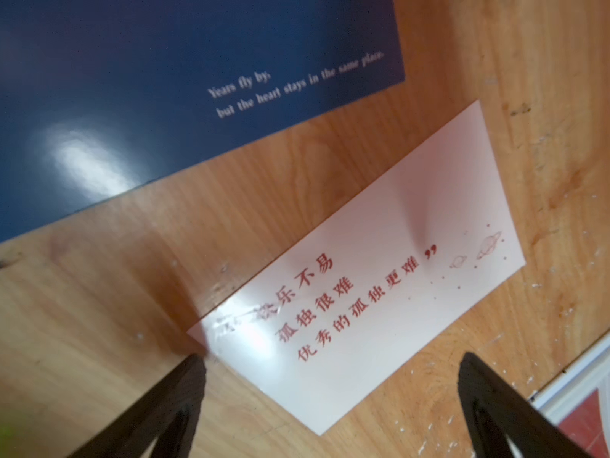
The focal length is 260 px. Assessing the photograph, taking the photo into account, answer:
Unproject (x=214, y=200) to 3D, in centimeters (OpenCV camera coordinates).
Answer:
(-2.9, -0.9, 8.7)

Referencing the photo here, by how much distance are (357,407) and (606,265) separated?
0.618 feet

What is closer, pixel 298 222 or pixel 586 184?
pixel 298 222

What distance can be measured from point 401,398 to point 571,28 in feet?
0.61

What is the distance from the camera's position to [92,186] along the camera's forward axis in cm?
7.9

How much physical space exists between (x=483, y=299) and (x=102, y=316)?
0.562ft

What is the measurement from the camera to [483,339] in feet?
0.48

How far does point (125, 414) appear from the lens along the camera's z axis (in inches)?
2.88

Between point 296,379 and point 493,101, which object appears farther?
point 296,379

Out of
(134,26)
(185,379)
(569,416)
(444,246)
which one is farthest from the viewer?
(569,416)

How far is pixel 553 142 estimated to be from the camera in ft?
0.36

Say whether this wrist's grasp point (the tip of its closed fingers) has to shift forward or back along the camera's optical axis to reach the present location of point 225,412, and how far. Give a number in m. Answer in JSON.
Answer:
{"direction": "forward", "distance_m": 0.022}

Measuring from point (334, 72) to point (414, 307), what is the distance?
0.10m

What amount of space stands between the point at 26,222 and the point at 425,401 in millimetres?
194

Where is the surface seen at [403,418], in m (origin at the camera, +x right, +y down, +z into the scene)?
(0.059, 0.106, 0.151)

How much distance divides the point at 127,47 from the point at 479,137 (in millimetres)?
124

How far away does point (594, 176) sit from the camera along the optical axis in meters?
0.12

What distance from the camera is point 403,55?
0.09 meters

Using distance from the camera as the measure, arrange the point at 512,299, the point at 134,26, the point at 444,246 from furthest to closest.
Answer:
the point at 512,299 → the point at 444,246 → the point at 134,26

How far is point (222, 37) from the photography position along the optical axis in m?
0.07

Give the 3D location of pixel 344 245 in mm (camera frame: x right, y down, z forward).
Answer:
(17, 6, 104)

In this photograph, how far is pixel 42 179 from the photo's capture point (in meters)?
0.08

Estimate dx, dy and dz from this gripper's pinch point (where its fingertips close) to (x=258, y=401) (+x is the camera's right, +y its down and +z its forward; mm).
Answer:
(-30, 25, 24)

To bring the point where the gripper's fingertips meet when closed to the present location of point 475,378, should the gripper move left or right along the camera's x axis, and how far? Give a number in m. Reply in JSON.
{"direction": "right", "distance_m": 0.047}

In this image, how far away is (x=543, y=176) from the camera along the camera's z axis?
0.12 metres

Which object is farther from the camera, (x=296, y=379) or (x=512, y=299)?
(x=512, y=299)

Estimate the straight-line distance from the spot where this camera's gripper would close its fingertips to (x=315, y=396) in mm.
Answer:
43
